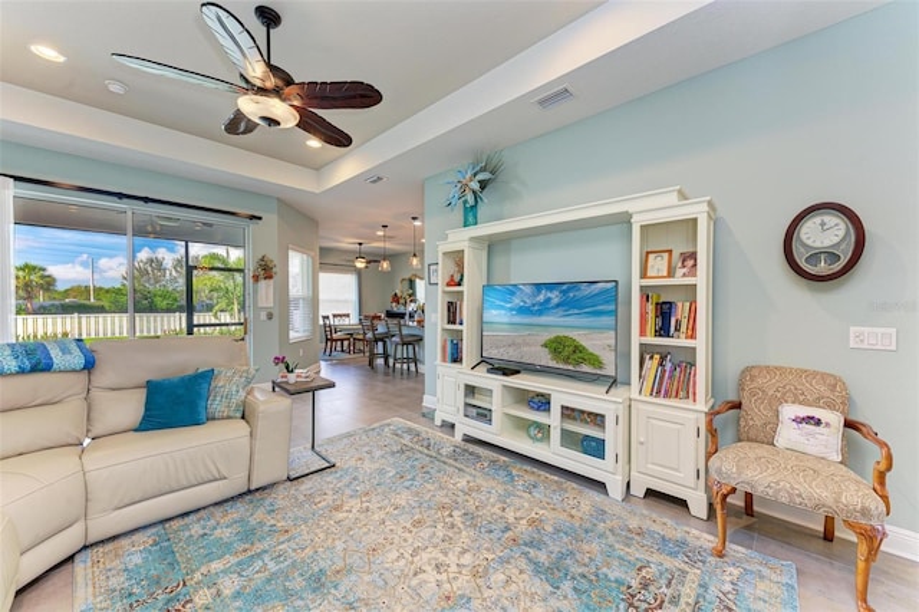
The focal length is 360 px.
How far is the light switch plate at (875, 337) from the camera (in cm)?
195.1
